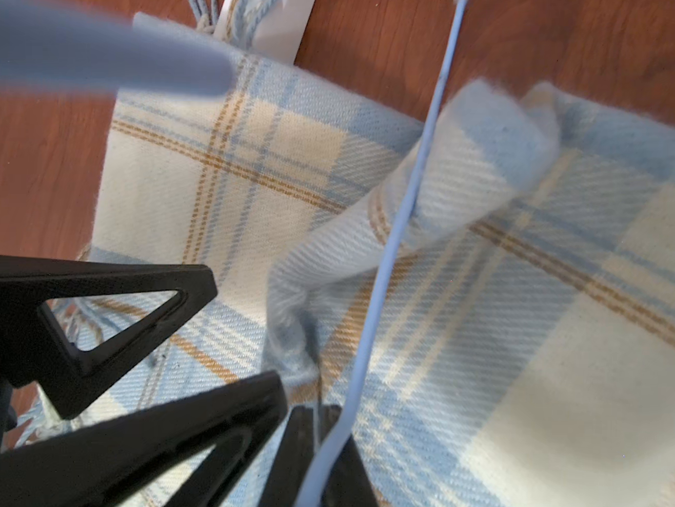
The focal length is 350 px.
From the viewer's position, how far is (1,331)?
0.402 feet

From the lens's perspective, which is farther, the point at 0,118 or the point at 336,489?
the point at 0,118

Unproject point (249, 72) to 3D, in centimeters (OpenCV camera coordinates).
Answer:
(-4.7, -9.0, 17.7)

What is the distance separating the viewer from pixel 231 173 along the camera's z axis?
0.600 ft

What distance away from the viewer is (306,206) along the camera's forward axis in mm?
179

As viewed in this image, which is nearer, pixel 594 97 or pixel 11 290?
pixel 11 290

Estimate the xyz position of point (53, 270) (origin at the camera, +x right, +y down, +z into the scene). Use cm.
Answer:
(-10.9, 0.6, 12.7)

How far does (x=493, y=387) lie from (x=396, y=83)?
156 millimetres

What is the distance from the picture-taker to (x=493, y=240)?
0.459 feet

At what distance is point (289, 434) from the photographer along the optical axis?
0.082 metres

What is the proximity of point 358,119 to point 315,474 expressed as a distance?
0.143m

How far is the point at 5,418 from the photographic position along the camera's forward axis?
122 mm

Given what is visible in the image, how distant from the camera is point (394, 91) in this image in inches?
7.90

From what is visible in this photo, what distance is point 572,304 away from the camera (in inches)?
5.28

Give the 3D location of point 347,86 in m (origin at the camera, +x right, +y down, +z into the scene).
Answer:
(0.006, -0.098, 0.211)

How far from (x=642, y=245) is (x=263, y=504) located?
146 millimetres

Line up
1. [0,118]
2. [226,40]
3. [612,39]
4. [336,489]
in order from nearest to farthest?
[336,489] < [612,39] < [226,40] < [0,118]

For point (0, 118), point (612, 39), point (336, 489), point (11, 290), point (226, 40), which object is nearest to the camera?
point (336, 489)

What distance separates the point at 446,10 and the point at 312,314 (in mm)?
173

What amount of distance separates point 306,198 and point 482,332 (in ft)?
0.326

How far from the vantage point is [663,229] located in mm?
129

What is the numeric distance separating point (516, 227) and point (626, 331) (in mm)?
49

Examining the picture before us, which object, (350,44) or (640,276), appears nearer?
(640,276)
